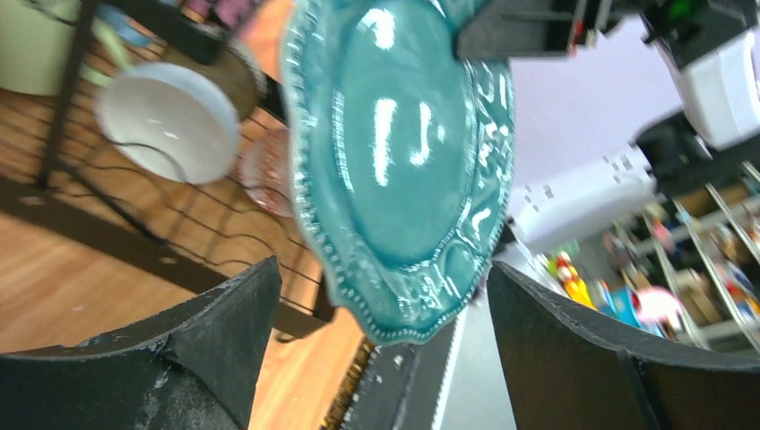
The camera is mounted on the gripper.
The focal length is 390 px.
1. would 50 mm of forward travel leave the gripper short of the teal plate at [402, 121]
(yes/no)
Yes.
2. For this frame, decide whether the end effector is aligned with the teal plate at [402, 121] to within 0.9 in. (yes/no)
Yes.
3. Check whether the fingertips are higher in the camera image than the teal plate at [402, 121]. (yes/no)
No.
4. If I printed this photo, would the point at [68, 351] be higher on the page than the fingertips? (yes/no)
No.
